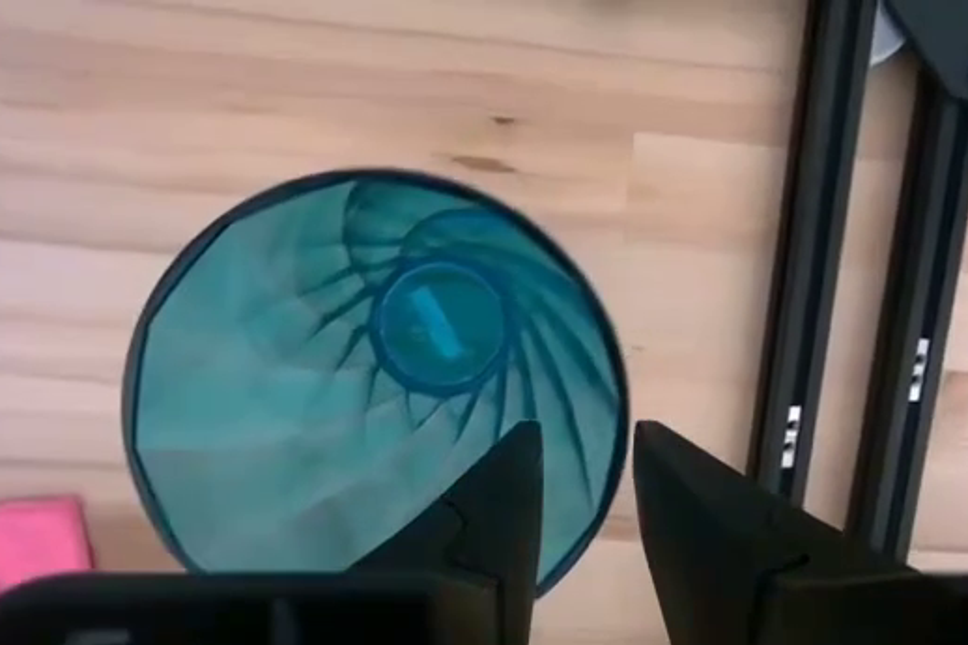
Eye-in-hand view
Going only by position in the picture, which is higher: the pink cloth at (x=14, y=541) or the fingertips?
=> The fingertips.
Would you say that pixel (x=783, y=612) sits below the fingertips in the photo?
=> Yes.
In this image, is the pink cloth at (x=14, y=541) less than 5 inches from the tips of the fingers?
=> No.
